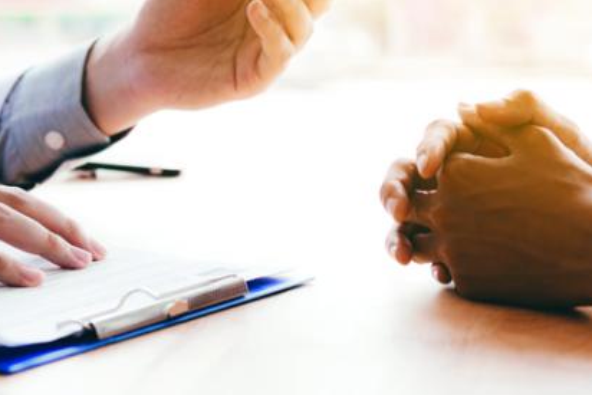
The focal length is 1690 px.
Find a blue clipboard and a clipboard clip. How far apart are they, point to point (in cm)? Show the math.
Blue clipboard: at (19, 354), depth: about 70.2 cm
Clipboard clip: at (164, 306), depth: about 74.8 cm
Gap in the image plane: about 6.0 cm
Depth gap = 74.8 - 70.2 = 4.6 cm
Distance = sqrt(gap in the image plane^2 + depth gap^2) = sqrt(6.0^2 + 4.6^2) = 7.6 cm
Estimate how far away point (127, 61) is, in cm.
101.8
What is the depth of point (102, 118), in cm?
104.0
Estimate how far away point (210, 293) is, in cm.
77.1
